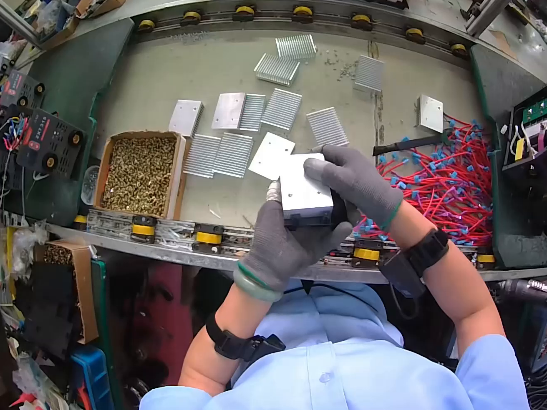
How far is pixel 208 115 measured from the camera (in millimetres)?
533

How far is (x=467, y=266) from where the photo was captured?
0.799 feet

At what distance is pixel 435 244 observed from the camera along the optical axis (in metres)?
0.261

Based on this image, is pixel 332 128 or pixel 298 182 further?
pixel 332 128

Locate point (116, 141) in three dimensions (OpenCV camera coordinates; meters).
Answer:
(-0.379, -0.153, 0.516)

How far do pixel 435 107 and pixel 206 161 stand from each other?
0.529 m

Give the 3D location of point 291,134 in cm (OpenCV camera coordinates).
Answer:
(3.8, -14.7, 52.0)

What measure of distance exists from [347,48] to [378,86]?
136mm

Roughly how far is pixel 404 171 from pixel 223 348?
474 millimetres

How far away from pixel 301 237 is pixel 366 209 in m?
0.090

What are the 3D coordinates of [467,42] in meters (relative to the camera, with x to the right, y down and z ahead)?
(0.535, -0.462, 0.447)

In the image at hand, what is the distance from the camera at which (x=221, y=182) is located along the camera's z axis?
0.511 meters

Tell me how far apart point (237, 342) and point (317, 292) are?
245 mm

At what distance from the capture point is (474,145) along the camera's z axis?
464 millimetres

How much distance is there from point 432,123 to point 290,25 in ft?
1.356

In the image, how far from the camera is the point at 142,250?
1.404 feet

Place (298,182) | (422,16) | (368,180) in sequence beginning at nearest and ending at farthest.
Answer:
1. (368,180)
2. (298,182)
3. (422,16)

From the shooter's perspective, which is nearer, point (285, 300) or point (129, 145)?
point (285, 300)

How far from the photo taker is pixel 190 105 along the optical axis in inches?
20.40

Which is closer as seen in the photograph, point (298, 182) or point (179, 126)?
point (298, 182)

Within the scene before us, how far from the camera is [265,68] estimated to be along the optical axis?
502mm

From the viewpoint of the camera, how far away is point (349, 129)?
50.2 cm

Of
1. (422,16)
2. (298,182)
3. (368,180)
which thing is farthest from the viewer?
(422,16)
